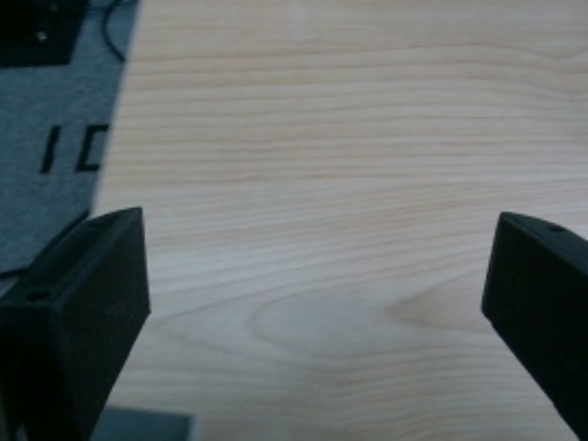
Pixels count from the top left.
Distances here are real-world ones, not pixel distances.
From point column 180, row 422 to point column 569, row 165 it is 6.6 inches.
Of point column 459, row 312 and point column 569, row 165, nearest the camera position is point column 459, row 312.
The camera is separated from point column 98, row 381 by 3.0 inches.
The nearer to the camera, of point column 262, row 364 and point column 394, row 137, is point column 262, row 364.
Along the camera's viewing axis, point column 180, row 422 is 4.9 inches out.
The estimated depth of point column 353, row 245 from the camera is 6.3 inches.
